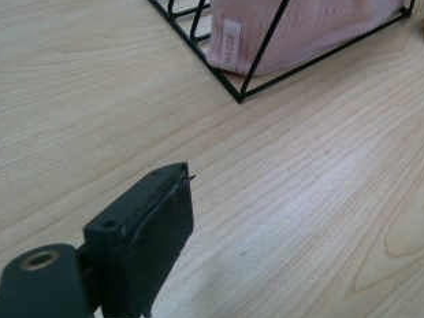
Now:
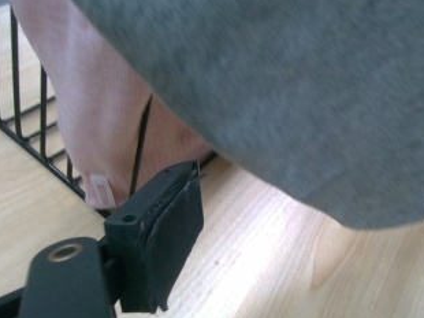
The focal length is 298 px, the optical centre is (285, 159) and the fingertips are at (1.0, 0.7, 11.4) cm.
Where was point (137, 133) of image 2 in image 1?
out of view
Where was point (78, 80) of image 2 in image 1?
out of view
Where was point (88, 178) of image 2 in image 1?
[221, 24]
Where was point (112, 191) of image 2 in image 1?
[240, 45]
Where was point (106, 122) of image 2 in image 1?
out of view
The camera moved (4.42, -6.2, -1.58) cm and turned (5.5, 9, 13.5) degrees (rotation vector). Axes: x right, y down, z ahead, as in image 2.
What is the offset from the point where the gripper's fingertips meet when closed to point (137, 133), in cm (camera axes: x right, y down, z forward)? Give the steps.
Same point in image 1: out of view, so can't triangulate
Depth by eye ≈ 16.8 cm
Right of the camera = (x - centre x) × depth / focal length = (137 - 285) × 16.8 / 298 = -8.3 cm
Down from the camera = (y - centre y) × depth / focal length = (133 - 159) × 16.8 / 298 = -1.5 cm
Offset = (right, down, depth) - fingertips = (-8.3, -1.5, 16.8) - (1.0, 0.7, 11.4) = (-9.3, -2.2, 5.4) cm
Would the fingertips close on that exact spot? no
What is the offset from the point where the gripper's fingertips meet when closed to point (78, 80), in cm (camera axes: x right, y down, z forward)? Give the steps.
Same point in image 1: out of view, so can't triangulate
Depth by eye ≈ 14.1 cm
Right of the camera = (x - centre x) × depth / focal length = (78 - 285) × 14.1 / 298 = -9.8 cm
Down from the camera = (y - centre y) × depth / focal length = (80 - 159) × 14.1 / 298 = -3.7 cm
Offset = (right, down, depth) - fingertips = (-9.8, -3.7, 14.1) - (1.0, 0.7, 11.4) = (-10.8, -4.4, 2.7) cm
Would the fingertips close on that exact spot? no
